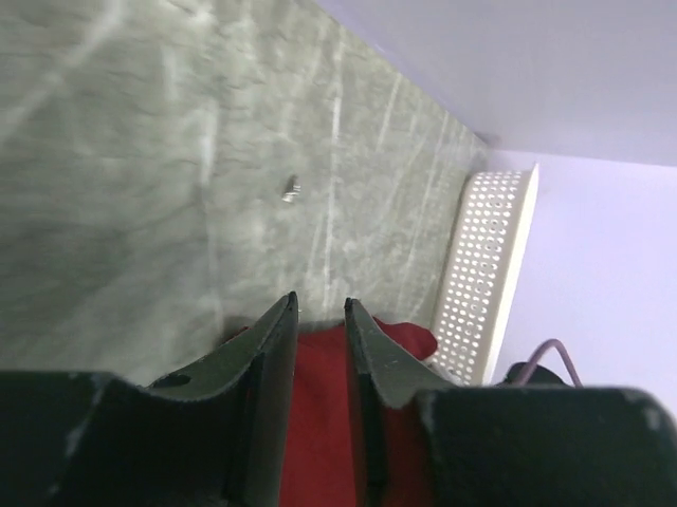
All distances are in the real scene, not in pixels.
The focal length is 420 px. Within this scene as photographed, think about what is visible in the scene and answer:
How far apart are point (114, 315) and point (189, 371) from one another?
0.074 meters

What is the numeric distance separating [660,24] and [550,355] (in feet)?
2.184

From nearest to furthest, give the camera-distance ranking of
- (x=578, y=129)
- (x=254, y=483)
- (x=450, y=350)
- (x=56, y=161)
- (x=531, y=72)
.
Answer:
(x=254, y=483) < (x=56, y=161) < (x=531, y=72) < (x=578, y=129) < (x=450, y=350)

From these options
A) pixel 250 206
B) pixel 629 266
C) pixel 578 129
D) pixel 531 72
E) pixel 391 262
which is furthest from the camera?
pixel 629 266

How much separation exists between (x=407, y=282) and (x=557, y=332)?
0.449 meters

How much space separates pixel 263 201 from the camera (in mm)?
195

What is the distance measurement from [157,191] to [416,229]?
0.317 metres

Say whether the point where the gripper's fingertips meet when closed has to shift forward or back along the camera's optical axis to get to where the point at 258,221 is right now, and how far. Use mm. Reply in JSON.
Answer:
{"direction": "forward", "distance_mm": 46}

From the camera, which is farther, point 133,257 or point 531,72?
point 531,72

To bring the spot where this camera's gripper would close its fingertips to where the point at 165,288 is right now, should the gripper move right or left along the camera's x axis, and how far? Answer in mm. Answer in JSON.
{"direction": "left", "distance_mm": 58}

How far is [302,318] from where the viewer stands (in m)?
0.253

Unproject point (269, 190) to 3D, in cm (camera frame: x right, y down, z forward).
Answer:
(-3.2, -3.1, 19.6)

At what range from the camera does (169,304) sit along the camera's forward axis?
0.158m

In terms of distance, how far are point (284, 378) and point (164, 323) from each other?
61 mm

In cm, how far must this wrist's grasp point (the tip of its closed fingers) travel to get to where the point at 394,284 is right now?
25.9

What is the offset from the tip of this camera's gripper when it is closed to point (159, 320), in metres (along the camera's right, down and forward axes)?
(-0.061, 0.007, 0.006)

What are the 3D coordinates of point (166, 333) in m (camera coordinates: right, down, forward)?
(-0.066, 0.030, 0.160)

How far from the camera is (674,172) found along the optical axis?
2.076 feet

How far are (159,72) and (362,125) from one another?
0.155m

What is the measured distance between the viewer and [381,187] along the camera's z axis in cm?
31.9

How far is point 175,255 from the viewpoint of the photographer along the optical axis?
155 mm

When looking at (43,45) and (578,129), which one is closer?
(43,45)

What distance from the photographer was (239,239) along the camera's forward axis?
18.6 cm

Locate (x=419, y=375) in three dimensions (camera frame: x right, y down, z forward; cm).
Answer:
(1.6, 2.3, 7.9)

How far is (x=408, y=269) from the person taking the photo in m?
0.434

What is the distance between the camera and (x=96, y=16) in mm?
112

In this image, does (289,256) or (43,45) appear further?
(289,256)
